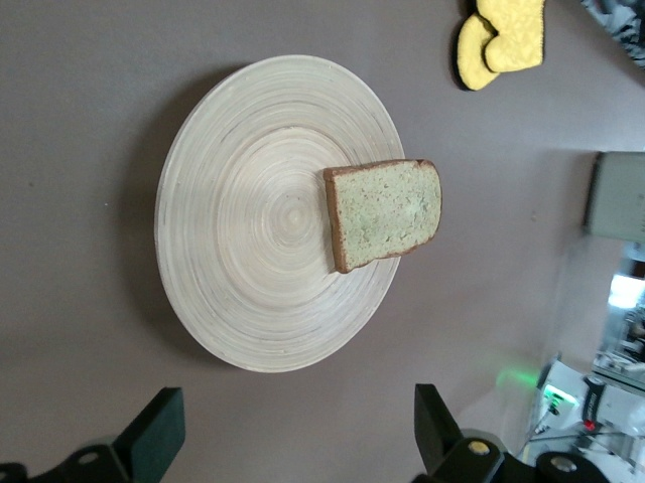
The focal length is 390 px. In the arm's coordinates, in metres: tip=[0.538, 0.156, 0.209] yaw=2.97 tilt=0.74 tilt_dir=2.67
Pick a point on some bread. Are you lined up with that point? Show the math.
Bread: pixel (384, 205)
Spot straight below the gripper: (161, 283)
Gap right in the image ≈ 0.246 m
Gap up in the image ≈ 0.024 m
Image right, in the arm's axes = (cos(yaw), sin(yaw)) = (cos(2.97), sin(2.97)) = (-0.985, 0.171)
Image up, in the arm's axes = (-sin(yaw), cos(yaw)) = (-0.171, -0.985)
Move = gap right × image right + gap up × image up = 0.246 × (-0.985, 0.171) + 0.024 × (-0.171, -0.985) = (-0.246, 0.018) m
Goal = tip + move = (0.538, 0.156) + (-0.246, 0.018) = (0.292, 0.174) m
Distance to move = √((-0.246)² + 0.018²) = 0.247 m
Lined up (within 0.02 m)? 0.247 ≥ 0.02, so no
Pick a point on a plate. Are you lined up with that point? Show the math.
Plate: pixel (256, 291)
Spot straight below the gripper: (161, 283)
Gap right in the image ≈ 0.096 m
Gap up in the image ≈ -0.042 m
Image right, in the arm's axes = (cos(yaw), sin(yaw)) = (cos(2.97), sin(2.97)) = (-0.985, 0.171)
Image up, in the arm's axes = (-sin(yaw), cos(yaw)) = (-0.171, -0.985)
Move = gap right × image right + gap up × image up = 0.096 × (-0.985, 0.171) + (-0.042) × (-0.171, -0.985) = (-0.087, 0.058) m
Goal = tip + move = (0.538, 0.156) + (-0.087, 0.058) = (0.451, 0.214) m
Distance to move = √((-0.087)² + 0.058²) = 0.105 m
Lined up (within 0.02 m)? 0.105 ≥ 0.02, so no
